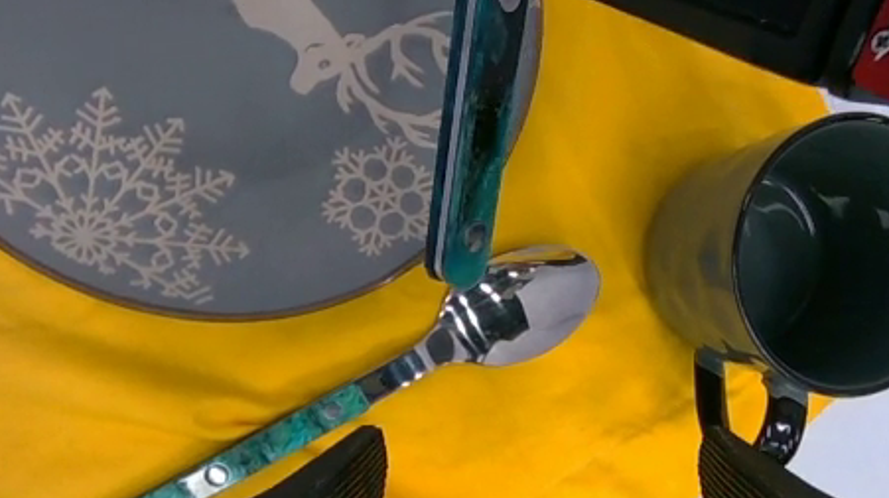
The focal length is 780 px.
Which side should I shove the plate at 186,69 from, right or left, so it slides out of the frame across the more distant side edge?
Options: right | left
left
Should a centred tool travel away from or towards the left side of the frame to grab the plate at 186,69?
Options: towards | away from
towards
